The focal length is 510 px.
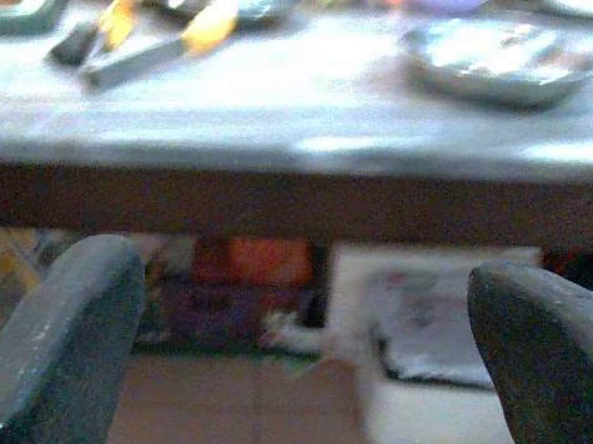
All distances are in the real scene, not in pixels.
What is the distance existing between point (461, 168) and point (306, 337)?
79.0 centimetres

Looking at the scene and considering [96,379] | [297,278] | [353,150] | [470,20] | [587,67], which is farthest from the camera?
[297,278]

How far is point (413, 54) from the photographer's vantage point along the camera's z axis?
40.9 cm

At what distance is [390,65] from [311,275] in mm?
626

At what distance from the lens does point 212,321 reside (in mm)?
1044

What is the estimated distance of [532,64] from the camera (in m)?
0.429

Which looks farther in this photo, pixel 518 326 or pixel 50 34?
pixel 50 34

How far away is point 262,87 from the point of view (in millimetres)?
379

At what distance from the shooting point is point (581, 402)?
0.070 m

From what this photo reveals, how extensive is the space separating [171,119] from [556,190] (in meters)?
0.252

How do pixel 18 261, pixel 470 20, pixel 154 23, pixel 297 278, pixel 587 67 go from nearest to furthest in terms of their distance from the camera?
1. pixel 587 67
2. pixel 154 23
3. pixel 470 20
4. pixel 18 261
5. pixel 297 278

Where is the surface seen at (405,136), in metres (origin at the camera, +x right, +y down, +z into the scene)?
(0.068, -0.053, 0.322)

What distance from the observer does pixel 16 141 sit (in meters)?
0.294

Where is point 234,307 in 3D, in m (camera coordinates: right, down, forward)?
(-0.129, 0.176, 1.027)

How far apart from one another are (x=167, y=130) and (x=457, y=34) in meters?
0.273

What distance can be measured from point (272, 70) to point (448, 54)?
0.481 feet

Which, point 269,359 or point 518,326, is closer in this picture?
point 518,326

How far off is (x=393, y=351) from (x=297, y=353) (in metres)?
0.340

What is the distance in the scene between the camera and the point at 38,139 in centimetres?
29.4

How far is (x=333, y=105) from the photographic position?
1.180 ft

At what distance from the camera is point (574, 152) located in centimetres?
33.1

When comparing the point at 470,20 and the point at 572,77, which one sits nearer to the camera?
the point at 572,77

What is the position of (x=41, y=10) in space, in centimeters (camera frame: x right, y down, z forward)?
(-24.0, -19.9, 46.7)
